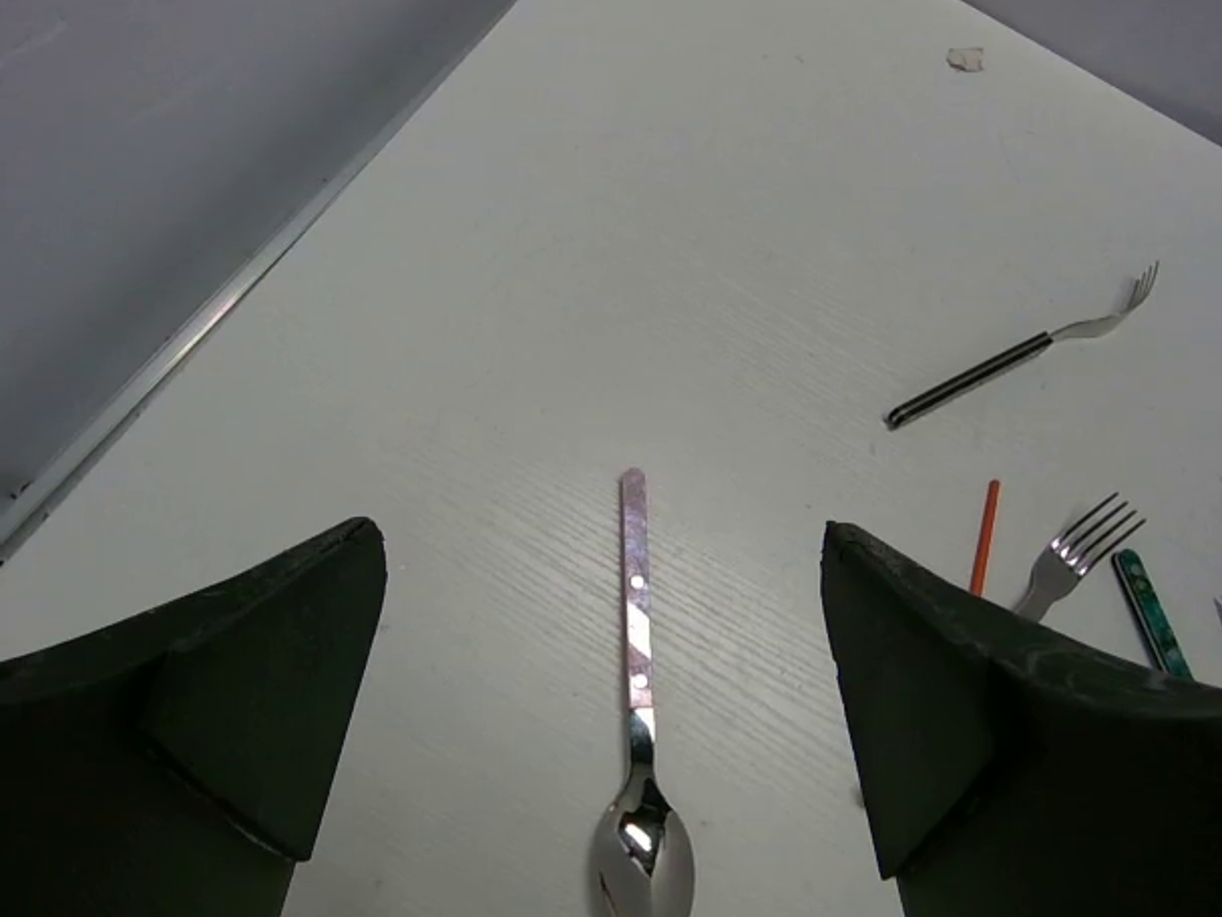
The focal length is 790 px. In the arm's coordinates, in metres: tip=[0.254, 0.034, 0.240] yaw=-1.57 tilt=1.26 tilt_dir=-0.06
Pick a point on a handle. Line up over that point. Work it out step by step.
Handle: at (1038, 344)
Where the gripper would land: (522, 665)
Gap right in the picture ≈ 0.285 m
Gap up in the picture ≈ 0.183 m
Picture right, in the arm's axes = (cos(yaw), sin(yaw)) = (cos(-1.57), sin(-1.57)) = (0.001, -1.000)
Picture up, in the arm's axes = (-sin(yaw), cos(yaw)) = (1.000, 0.001)
Move = gap right * picture right + gap up * picture up = 0.285 * (0.001, -1.000) + 0.183 * (1.000, 0.001) = (0.183, -0.285) m
Goal = tip + move = (0.254, 0.034) + (0.183, -0.285) = (0.437, -0.251) m
Length of the move = sqrt(0.183^2 + (-0.285)^2) = 0.339 m
Lined up before the move (within 0.02 m)? 0.339 >= 0.02, so no
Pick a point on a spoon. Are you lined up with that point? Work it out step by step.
Spoon: at (646, 867)
Where the gripper would land: (522, 665)
Gap right in the picture ≈ 0.051 m
Gap up in the picture ≈ -0.081 m
Picture right, in the arm's axes = (cos(yaw), sin(yaw)) = (cos(-1.57), sin(-1.57)) = (0.001, -1.000)
Picture up, in the arm's axes = (-sin(yaw), cos(yaw)) = (1.000, 0.001)
Move = gap right * picture right + gap up * picture up = 0.051 * (0.001, -1.000) + (-0.081) * (1.000, 0.001) = (-0.081, -0.051) m
Goal = tip + move = (0.254, 0.034) + (-0.081, -0.051) = (0.173, -0.017) m
Length of the move = sqrt((-0.081)^2 + (-0.051)^2) = 0.096 m
Lined up (within 0.02 m)? 0.096 >= 0.02, so no
